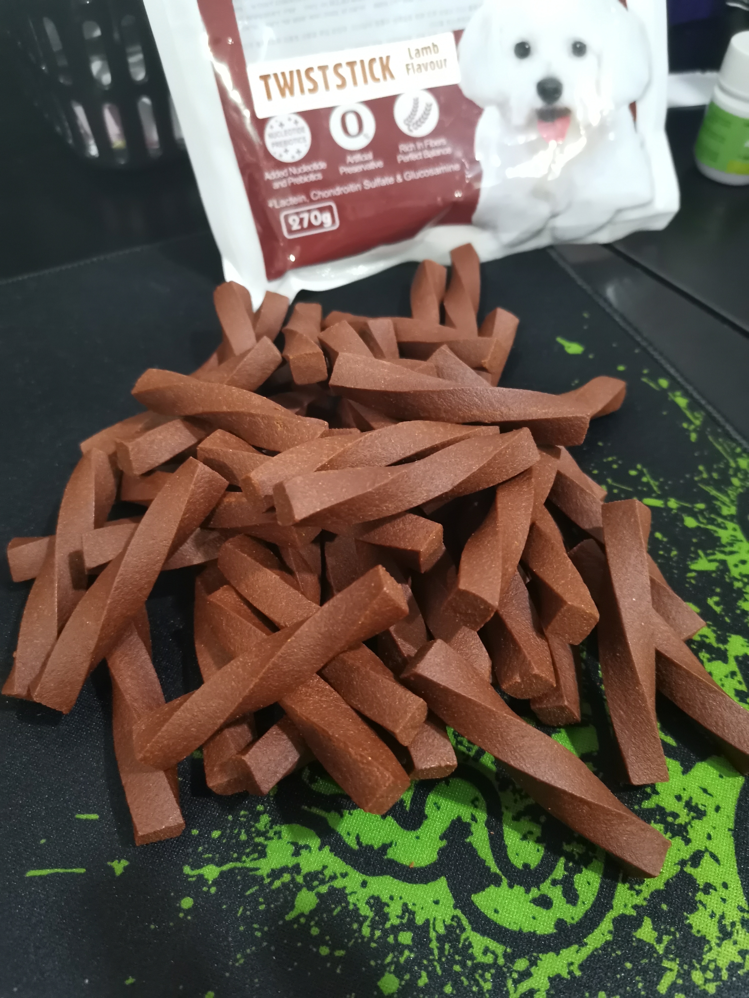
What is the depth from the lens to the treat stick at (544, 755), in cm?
18.0
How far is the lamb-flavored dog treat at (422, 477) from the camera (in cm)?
19.1
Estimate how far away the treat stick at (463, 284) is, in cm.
26.9
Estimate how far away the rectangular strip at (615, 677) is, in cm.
19.3
